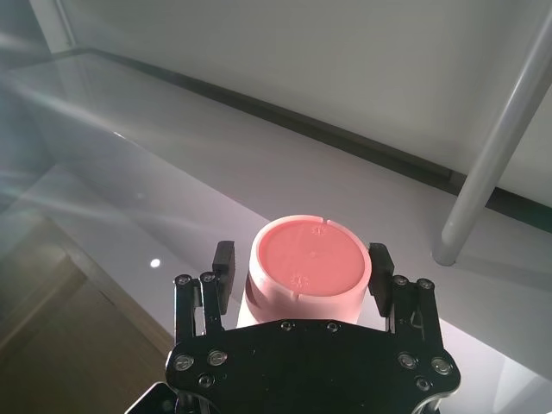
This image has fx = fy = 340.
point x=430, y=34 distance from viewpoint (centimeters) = 69.6
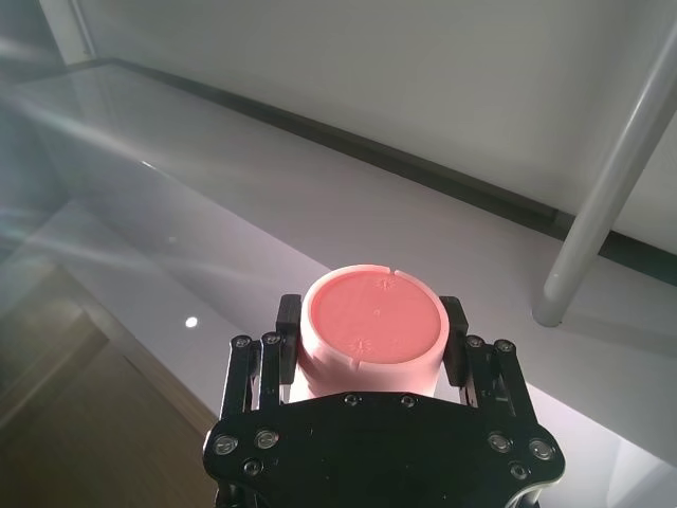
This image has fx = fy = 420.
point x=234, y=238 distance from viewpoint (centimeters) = 98.6
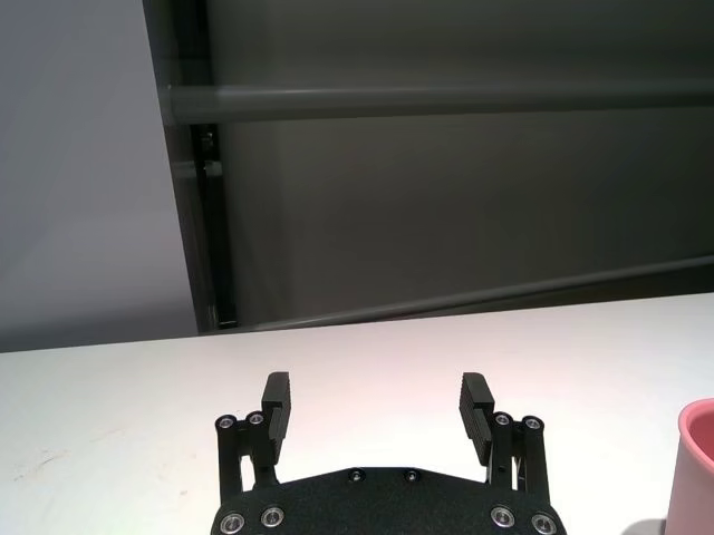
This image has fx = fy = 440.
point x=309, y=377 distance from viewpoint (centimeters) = 36.8
